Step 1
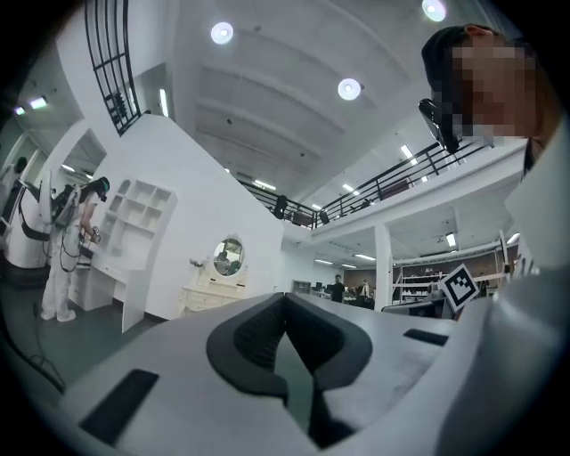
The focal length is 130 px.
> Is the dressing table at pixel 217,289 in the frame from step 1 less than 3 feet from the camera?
No
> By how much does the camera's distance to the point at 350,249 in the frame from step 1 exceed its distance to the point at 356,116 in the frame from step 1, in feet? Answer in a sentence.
It's 6.2 feet deeper.
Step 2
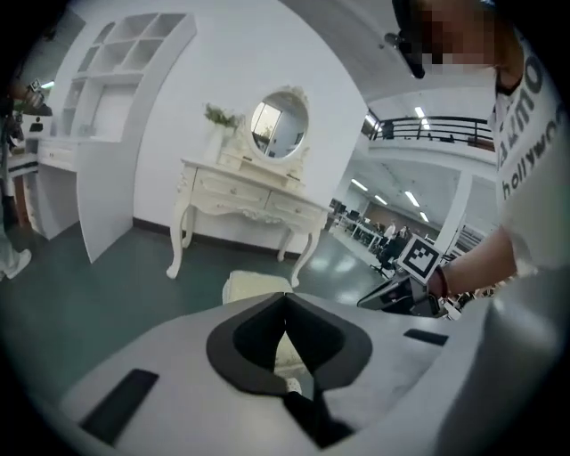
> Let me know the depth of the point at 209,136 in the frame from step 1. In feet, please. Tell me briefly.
Looks like 16.7 feet.
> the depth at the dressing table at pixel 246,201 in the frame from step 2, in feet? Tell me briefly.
2.3 feet, roughly.
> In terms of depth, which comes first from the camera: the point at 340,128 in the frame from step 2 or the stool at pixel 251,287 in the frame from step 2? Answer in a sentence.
The stool at pixel 251,287 in the frame from step 2 is in front.
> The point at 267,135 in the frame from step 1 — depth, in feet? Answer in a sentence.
Its depth is about 16.6 feet.
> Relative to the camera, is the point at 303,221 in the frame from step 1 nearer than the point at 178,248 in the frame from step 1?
No
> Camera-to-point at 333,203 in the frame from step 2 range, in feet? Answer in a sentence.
It's roughly 15.9 feet from the lens.
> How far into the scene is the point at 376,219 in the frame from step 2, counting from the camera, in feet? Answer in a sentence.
It's about 21.3 feet away.
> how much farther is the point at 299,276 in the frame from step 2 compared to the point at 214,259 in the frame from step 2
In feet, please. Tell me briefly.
0.9 feet more distance.
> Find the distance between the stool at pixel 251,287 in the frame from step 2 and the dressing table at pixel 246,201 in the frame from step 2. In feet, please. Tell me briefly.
About 1.5 feet.
